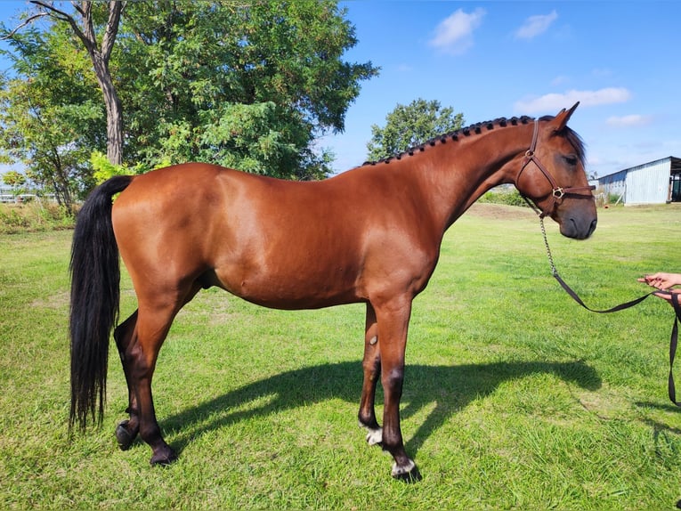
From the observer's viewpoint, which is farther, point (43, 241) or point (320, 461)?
point (43, 241)

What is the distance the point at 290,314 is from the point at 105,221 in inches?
161

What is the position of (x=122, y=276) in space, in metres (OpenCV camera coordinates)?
(-5.18, 0.50, 8.81)

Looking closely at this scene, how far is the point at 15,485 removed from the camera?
8.05ft

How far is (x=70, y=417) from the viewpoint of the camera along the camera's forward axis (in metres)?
2.72

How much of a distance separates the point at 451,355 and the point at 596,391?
5.16ft

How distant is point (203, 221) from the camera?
2658 millimetres

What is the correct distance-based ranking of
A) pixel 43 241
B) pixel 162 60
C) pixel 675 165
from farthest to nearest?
pixel 675 165 → pixel 162 60 → pixel 43 241

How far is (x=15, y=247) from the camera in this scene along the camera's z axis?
1104 centimetres

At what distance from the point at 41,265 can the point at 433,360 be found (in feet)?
31.1

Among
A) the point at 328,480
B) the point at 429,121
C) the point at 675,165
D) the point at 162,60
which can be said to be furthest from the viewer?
the point at 429,121

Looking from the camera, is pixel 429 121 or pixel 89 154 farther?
pixel 429 121

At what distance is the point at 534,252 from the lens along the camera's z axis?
540 inches

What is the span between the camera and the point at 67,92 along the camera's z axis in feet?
58.7

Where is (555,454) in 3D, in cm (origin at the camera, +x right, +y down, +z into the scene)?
(169, 156, 291)

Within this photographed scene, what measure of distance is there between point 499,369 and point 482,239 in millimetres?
14367

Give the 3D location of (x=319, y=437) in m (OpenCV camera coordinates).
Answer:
(-0.18, 1.54, 3.13)

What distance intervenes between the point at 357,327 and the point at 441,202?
11.4 feet

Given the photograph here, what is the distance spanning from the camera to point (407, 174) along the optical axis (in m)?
3.01

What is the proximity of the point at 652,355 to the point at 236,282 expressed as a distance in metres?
5.22

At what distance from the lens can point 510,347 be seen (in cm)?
515

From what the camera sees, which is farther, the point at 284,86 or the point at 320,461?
the point at 284,86

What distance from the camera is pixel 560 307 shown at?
690 cm
